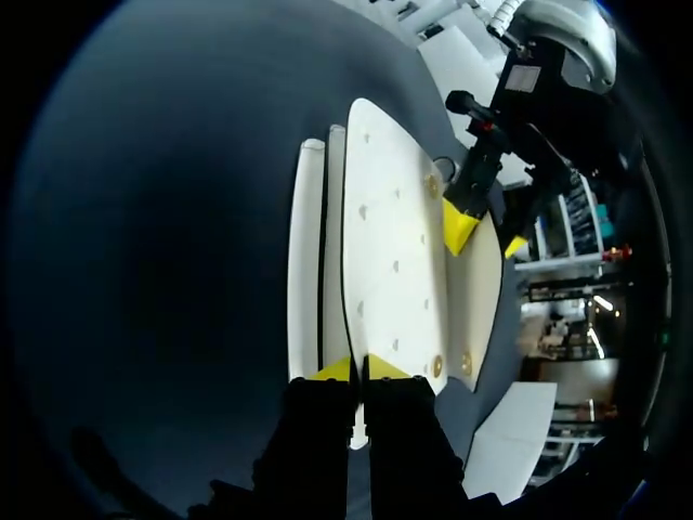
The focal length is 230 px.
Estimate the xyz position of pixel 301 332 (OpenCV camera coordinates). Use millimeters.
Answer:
(-37, 40, 141)

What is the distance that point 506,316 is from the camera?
1.434ft

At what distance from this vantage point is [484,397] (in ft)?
1.11

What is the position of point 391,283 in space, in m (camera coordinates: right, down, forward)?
(0.019, 0.008, 0.132)

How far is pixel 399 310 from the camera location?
136 millimetres

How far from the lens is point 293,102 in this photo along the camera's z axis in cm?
15.5

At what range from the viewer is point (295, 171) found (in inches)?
5.99

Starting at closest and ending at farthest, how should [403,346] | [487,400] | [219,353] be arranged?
[219,353] < [403,346] < [487,400]

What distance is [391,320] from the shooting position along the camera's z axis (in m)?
0.13

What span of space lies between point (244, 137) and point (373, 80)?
21.4cm

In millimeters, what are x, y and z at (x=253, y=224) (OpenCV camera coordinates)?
(-65, -28, 131)

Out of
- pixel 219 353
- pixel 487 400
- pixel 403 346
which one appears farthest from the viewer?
pixel 487 400

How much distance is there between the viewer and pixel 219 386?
4.09 inches

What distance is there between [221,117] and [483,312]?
248mm

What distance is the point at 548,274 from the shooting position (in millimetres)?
1870

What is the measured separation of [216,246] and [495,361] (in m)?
0.49

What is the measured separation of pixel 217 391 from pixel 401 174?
0.610ft

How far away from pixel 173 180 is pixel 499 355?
22.14 inches

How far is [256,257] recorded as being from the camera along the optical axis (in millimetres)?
130

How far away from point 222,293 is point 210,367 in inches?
1.77

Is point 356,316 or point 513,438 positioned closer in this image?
point 356,316

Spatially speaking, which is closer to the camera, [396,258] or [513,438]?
[396,258]
